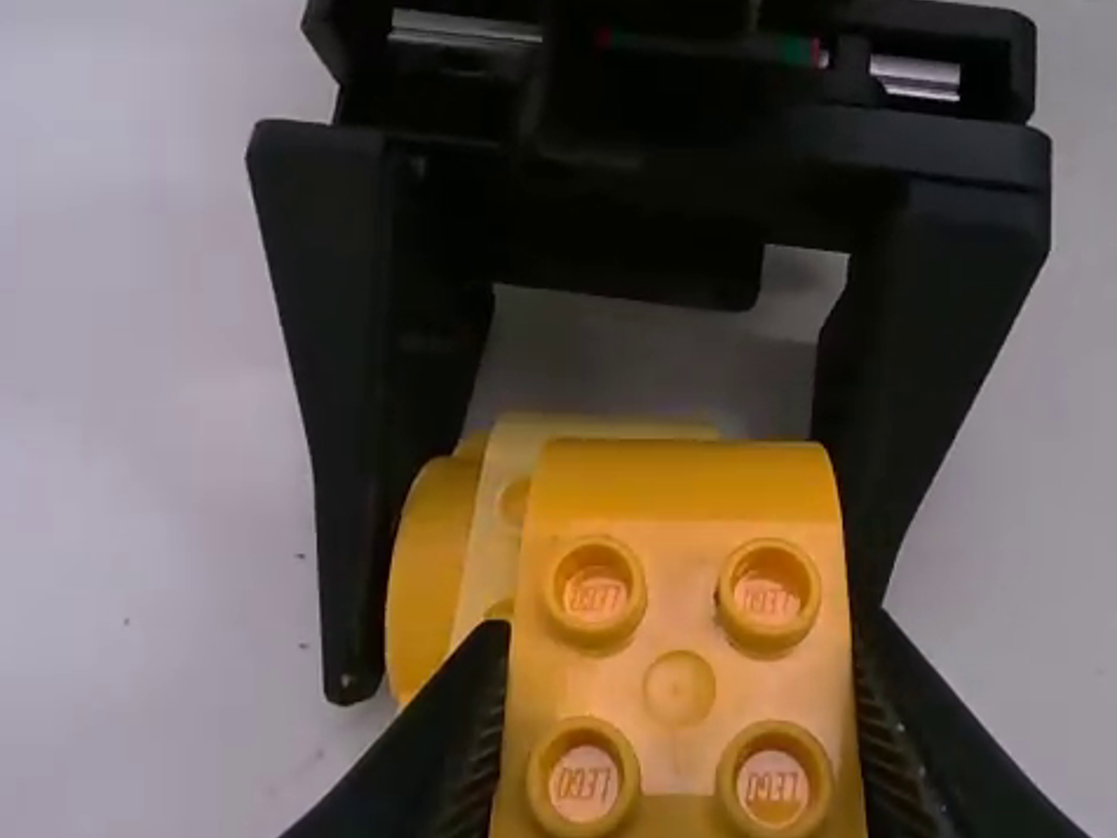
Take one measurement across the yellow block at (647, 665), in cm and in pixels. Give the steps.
True span ≈ 3.0 cm
Endpoints: (510, 665), (850, 665)
Span in the image = 850 - 510 = 340 px
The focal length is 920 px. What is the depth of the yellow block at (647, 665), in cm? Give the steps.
Depth = focal length * true span / span in the image = 920 * 3.0 / 340 = 8.1 cm
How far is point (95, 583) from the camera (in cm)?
14.9
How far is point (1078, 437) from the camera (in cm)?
17.5
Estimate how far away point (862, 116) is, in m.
0.114
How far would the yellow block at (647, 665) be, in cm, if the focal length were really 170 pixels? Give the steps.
Depth = focal length * true span / span in the image = 170 * 3.0 / 340 = 1.5 cm
